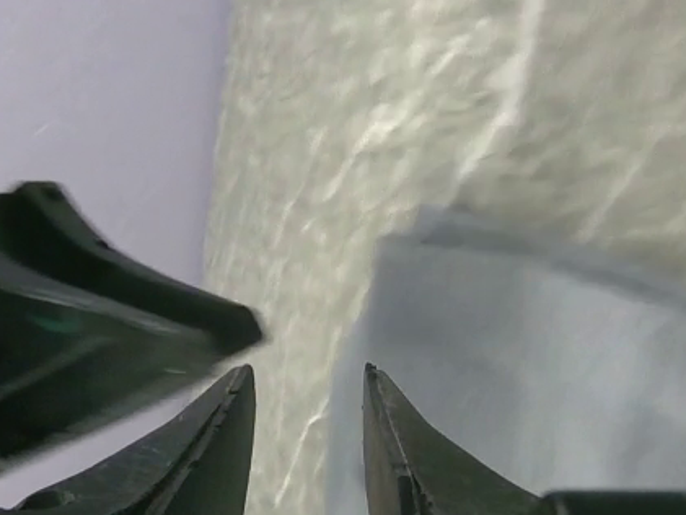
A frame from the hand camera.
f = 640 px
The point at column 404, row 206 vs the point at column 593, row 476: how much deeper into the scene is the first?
~13.1 centimeters.

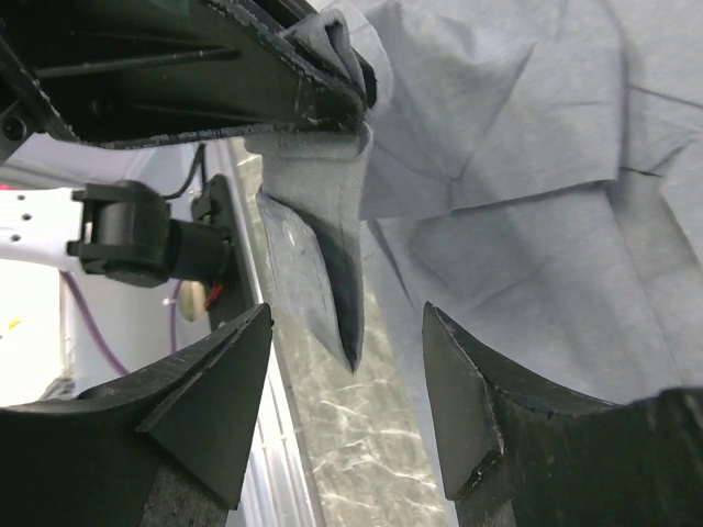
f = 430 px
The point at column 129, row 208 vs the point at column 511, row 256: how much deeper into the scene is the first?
~10.4 centimeters.

